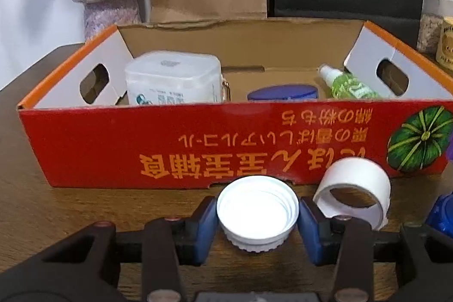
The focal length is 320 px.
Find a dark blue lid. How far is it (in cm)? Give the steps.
Position in the image: (295, 89)
Edges: (249, 93), (317, 91)
Apparent size = √((317 − 249)² + (93 − 91)²) = 68 px
Physical size ≈ 6.5 cm
Depth = focal length × physical size / apparent size = 320 × 6.5 / 68 = 30.6 cm
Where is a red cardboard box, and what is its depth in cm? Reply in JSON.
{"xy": [88, 140], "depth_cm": 19.2}
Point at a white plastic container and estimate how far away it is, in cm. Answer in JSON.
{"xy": [159, 78], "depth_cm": 19.3}
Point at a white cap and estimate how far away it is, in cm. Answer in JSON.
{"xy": [257, 210], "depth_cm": 14.7}
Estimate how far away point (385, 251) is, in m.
0.096
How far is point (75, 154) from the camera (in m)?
0.198
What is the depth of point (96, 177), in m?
0.211
